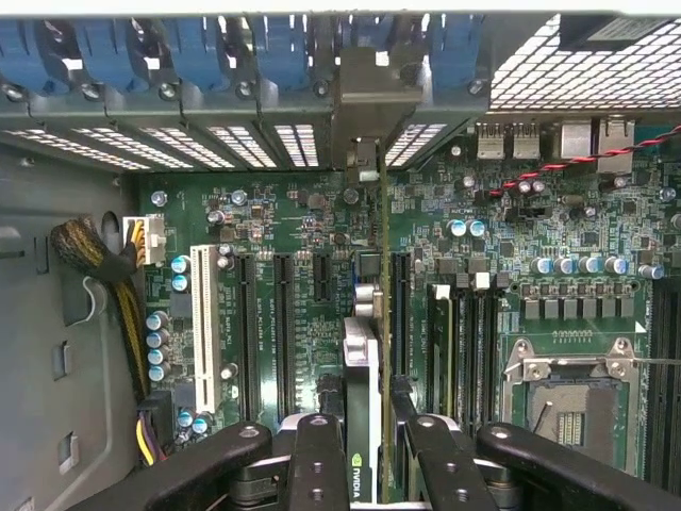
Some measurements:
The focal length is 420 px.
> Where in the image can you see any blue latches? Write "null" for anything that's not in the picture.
column 196, row 59
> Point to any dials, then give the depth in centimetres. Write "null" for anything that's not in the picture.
null
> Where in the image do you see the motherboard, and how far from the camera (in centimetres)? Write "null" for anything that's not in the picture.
column 278, row 213, 22.1 cm
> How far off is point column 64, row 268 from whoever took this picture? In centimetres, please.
Around 16.7 cm
